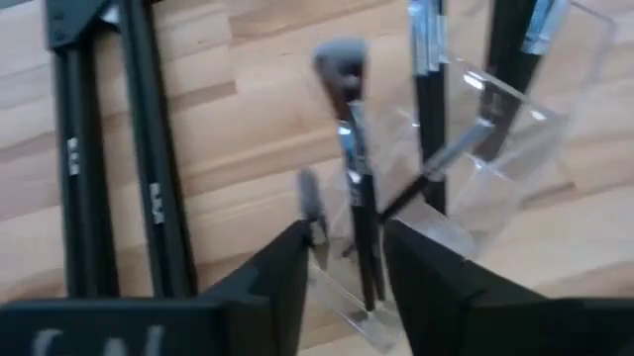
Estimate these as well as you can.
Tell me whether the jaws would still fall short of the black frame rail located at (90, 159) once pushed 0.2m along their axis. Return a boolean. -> False
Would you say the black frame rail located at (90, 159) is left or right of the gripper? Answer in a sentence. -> Compared with the jaws, the black frame rail located at (90, 159) is off to the left.
